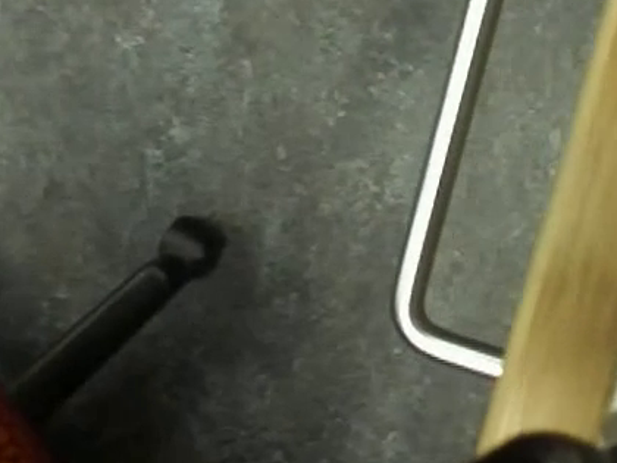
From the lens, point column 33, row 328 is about 1243 millimeters away.
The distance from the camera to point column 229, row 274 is 1148 millimeters.
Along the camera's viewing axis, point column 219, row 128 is 1114 millimeters out.
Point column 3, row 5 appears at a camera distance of 1166 millimeters.
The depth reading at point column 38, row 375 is 1098 millimeters.
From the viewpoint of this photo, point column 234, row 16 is 1082 millimeters away.
